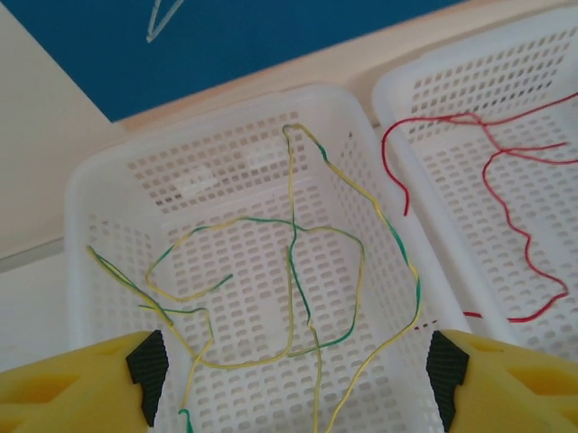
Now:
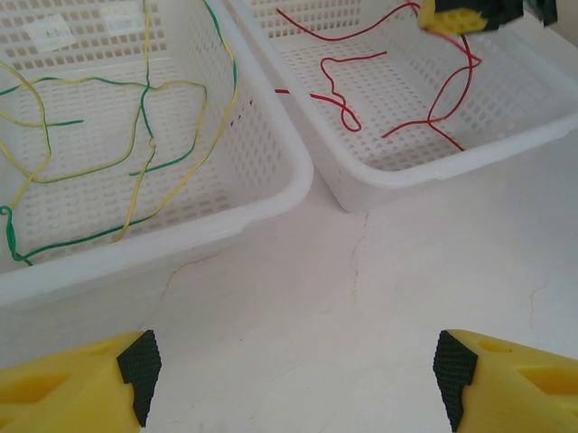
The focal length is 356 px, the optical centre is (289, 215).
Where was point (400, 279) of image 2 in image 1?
out of view
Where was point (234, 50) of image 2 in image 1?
[416, 258]
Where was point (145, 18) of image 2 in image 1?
[288, 148]
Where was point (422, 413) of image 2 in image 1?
out of view
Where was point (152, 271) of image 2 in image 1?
out of view
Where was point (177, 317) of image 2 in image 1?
out of view
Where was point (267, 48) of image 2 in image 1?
[461, 258]
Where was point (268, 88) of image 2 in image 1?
hidden
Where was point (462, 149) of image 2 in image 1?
out of view
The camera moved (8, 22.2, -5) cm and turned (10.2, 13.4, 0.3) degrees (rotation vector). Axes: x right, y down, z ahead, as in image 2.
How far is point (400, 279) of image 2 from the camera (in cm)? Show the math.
Same point in image 1: out of view, so can't triangulate
Depth by eye ≈ 31.7 cm
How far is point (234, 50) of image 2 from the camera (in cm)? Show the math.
Same point in image 1: (416, 258)
Lens distortion: small
With the camera's turn undone = (416, 258) rotated by (-10.2, -13.4, -0.3) degrees = (331, 320)
Parallax in y = 320 − 50 = 270 px
Pixels from centre = 320 − 215 = 105 px
Depth = (focal length × move down − pixels from centre × move ahead) / parallax = (356 × 22.2 − 105 × (-5)) / 270 = (7903.2 − (-525)) / 270 = 8428.2 / 270 = 31.2 cm
